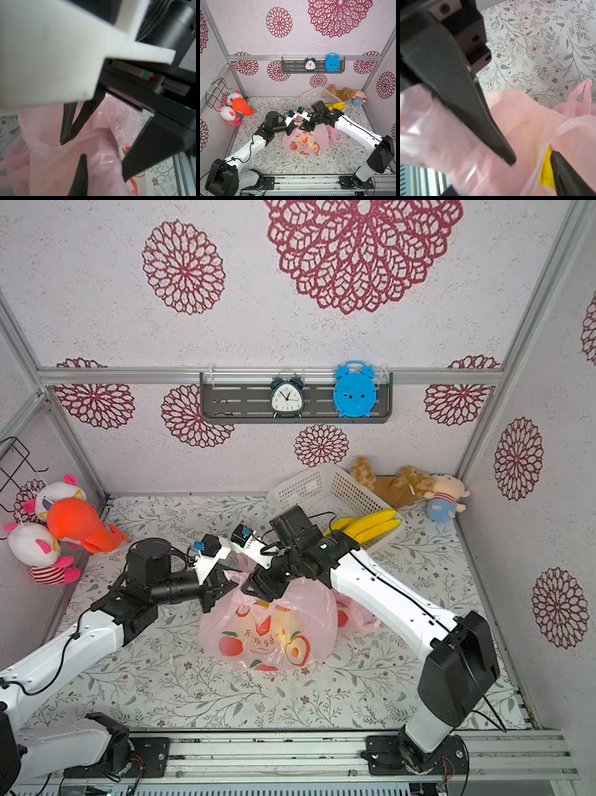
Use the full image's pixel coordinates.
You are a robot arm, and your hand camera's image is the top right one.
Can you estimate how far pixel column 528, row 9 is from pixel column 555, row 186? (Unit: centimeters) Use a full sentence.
The Euclidean distance from pixel column 555, row 186 to pixel column 528, row 9 measures 52.3 cm.
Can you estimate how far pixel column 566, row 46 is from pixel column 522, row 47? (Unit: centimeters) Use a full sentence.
The Euclidean distance from pixel column 522, row 47 to pixel column 566, row 46 measures 14.9 cm.
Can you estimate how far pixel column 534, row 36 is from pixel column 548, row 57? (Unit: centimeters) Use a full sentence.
The Euclidean distance from pixel column 548, row 57 to pixel column 534, row 36 measures 9.8 cm.
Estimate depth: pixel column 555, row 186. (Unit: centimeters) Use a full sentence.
Along the camera's viewing axis, pixel column 555, row 186 is 7.9 cm out.
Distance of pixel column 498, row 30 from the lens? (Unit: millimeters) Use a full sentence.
The z-distance from the camera to pixel column 498, row 30 is 425 mm.
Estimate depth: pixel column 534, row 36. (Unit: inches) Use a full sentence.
Measured from the camera, pixel column 534, row 36 is 14.7 in away.
